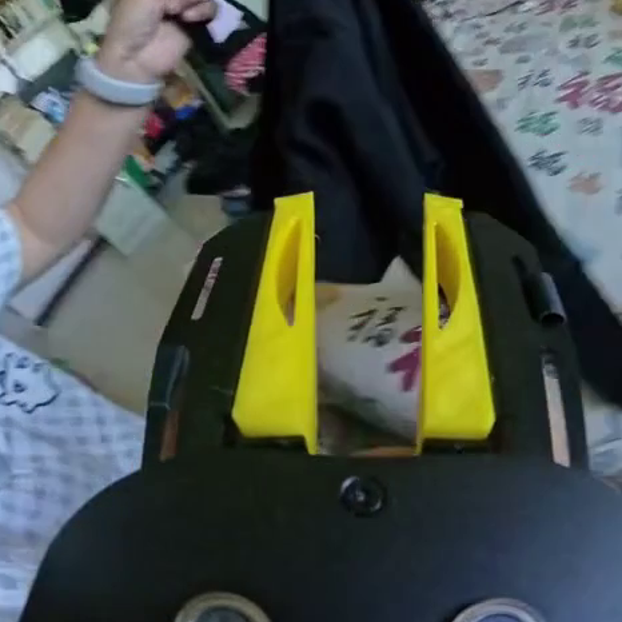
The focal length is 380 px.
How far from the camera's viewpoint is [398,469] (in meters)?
0.06

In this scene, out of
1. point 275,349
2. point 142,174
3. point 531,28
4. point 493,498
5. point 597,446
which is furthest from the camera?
point 142,174

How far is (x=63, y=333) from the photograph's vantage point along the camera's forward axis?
231.2cm

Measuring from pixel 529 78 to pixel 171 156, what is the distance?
242.9 cm

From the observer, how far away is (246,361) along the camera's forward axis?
78 millimetres

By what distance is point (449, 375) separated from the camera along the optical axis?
0.07 meters

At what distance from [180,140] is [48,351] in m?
1.68

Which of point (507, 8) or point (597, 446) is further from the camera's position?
point (507, 8)

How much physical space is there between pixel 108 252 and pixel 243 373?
2.90m

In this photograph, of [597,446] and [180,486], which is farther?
[597,446]

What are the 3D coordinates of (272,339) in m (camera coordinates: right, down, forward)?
(-0.008, 0.006, 0.080)

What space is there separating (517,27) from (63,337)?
9.689 feet

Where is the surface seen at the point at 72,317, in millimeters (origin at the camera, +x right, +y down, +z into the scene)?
(-1614, 127, 2352)

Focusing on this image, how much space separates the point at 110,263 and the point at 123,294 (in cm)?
47.9

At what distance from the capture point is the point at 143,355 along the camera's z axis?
1.75 meters

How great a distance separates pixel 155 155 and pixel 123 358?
57.42 inches

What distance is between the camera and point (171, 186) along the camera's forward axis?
8.454 feet

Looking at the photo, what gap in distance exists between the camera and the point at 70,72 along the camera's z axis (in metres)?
1.76

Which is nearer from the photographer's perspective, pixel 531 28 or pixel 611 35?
pixel 611 35

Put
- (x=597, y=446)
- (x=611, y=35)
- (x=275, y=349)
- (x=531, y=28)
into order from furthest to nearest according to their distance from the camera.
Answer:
(x=531, y=28)
(x=611, y=35)
(x=597, y=446)
(x=275, y=349)

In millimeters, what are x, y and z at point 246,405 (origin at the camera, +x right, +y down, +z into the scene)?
(-12, 18, 72)

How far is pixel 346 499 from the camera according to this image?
5.5 centimetres

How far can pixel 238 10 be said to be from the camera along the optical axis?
5.005 ft
